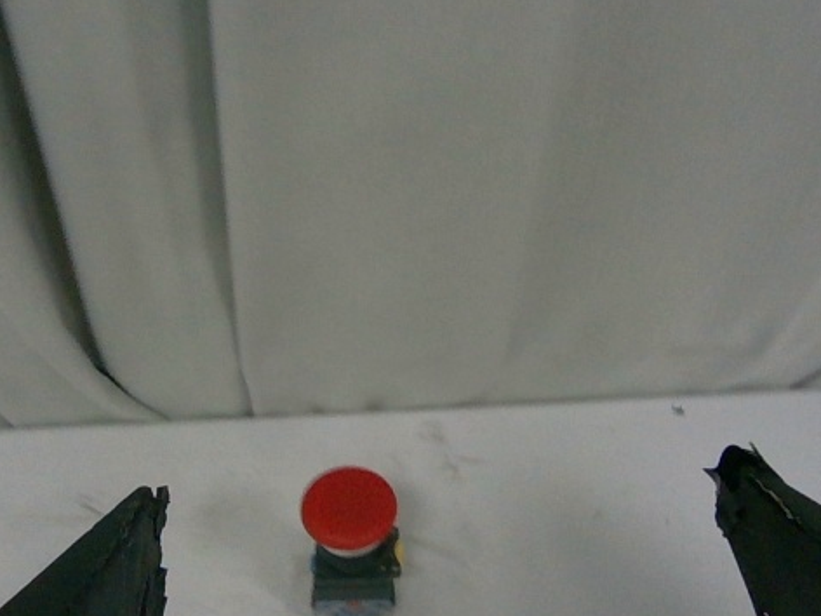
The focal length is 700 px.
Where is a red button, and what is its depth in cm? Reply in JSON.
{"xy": [350, 545], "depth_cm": 25.8}
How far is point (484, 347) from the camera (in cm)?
35.7
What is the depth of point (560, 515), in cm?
34.8
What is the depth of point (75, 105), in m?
0.24
